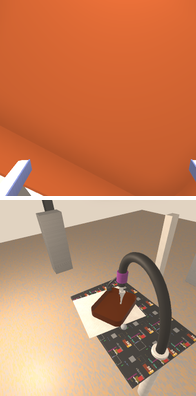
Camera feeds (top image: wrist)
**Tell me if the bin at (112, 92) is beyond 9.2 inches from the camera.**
no

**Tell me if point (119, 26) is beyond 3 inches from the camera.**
yes

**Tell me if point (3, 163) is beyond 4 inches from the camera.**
yes

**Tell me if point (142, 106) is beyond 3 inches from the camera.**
yes

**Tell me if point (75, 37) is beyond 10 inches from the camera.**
no

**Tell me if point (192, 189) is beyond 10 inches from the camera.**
no

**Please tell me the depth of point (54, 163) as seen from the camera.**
7.8 inches

